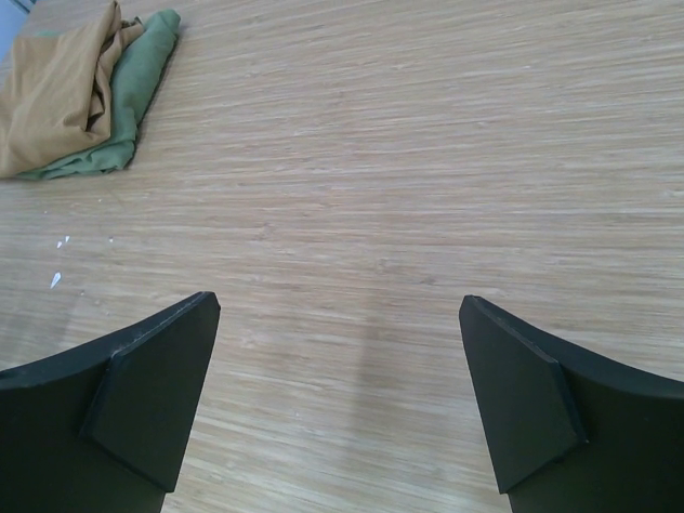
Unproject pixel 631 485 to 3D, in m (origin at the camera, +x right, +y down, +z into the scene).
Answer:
(0.045, 0.036, 0.066)

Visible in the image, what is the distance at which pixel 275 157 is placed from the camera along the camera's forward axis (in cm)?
37.2

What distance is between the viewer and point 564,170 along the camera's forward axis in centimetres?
27.4

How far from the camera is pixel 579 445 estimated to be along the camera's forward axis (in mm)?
76

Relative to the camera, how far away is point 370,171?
1.082 ft

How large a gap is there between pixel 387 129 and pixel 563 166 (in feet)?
0.44

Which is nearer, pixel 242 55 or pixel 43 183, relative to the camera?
pixel 242 55

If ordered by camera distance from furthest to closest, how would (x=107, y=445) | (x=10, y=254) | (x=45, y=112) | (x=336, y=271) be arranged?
(x=10, y=254) > (x=45, y=112) > (x=336, y=271) > (x=107, y=445)

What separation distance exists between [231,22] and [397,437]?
1.534 feet

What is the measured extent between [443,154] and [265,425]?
228 mm

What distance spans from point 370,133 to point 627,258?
0.20 metres

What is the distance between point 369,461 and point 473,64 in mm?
300

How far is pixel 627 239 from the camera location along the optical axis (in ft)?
0.81

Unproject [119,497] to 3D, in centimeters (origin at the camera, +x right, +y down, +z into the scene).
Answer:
(-4.7, 5.1, 8.9)

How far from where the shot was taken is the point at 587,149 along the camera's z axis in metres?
0.27

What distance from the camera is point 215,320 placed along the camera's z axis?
0.15 metres

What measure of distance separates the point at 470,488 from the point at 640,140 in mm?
235

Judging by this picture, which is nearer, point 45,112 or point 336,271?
point 336,271

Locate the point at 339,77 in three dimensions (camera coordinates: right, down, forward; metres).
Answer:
(-0.002, -0.162, 0.382)

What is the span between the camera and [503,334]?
0.364ft

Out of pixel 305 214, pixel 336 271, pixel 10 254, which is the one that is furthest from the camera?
pixel 10 254

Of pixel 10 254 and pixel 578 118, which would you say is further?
pixel 10 254

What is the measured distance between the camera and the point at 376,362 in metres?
0.27
